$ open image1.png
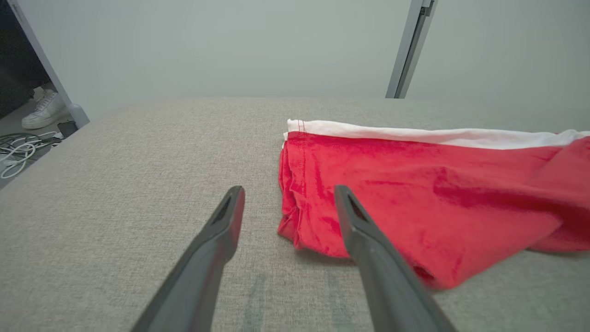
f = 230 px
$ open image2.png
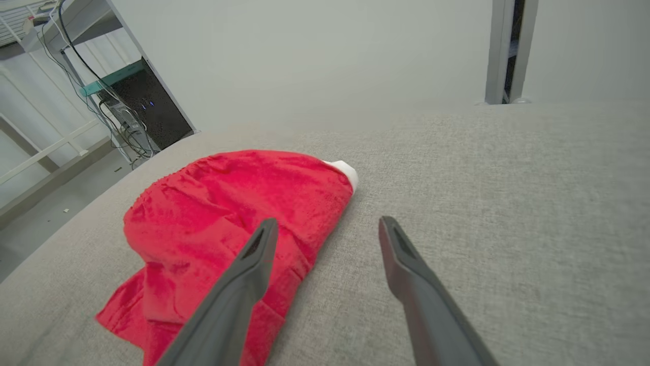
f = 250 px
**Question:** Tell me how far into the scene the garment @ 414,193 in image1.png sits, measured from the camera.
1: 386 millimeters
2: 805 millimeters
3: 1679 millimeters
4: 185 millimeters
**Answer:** 4: 185 millimeters

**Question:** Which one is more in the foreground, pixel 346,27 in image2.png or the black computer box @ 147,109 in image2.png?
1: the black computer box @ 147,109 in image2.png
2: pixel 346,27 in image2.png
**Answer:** 2: pixel 346,27 in image2.png

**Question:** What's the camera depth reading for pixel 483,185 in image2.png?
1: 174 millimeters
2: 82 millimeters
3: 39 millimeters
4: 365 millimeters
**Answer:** 1: 174 millimeters

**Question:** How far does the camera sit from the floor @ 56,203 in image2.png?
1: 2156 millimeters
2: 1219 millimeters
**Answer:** 2: 1219 millimeters

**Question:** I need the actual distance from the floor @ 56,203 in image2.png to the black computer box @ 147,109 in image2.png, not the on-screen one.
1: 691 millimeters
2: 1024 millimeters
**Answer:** 1: 691 millimeters

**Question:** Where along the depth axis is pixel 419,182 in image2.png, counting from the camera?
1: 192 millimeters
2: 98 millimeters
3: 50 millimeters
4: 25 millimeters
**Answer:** 1: 192 millimeters

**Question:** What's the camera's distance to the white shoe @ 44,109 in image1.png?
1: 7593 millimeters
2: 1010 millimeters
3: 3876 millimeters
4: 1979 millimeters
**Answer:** 2: 1010 millimeters

